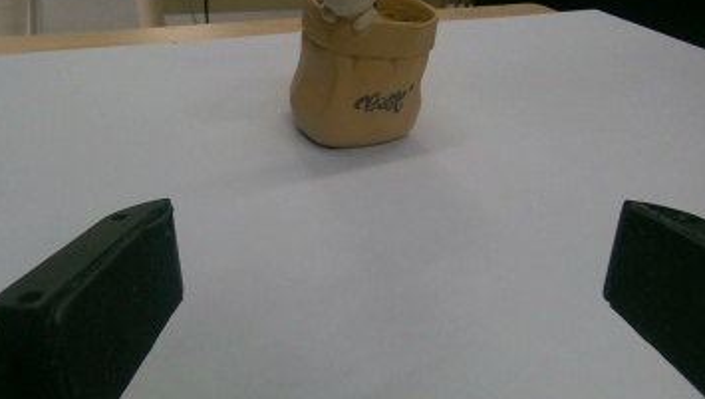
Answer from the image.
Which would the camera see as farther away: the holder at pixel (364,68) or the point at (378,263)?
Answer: the holder at pixel (364,68)
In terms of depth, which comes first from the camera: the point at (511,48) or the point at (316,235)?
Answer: the point at (316,235)
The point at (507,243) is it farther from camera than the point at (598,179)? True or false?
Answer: false
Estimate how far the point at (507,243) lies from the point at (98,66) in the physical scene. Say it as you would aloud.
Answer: thirty-one centimetres
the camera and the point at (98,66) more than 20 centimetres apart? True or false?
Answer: true
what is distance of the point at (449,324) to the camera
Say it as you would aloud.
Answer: eighteen centimetres
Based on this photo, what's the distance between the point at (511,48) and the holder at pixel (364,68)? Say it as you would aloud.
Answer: twenty-eight centimetres
